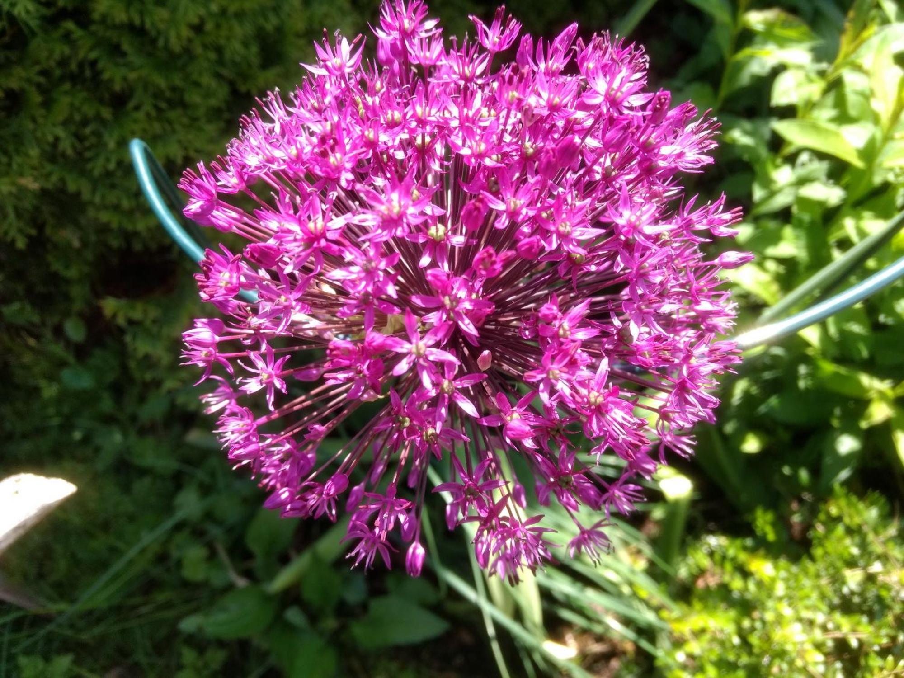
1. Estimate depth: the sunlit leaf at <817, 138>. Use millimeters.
Somewhere near 380 millimeters.
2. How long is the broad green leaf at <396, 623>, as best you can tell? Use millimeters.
Around 52 millimeters long.
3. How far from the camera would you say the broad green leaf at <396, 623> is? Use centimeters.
The depth is 43.4 centimeters.
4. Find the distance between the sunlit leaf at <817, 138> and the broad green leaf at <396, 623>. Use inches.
They're about 13.1 inches apart.
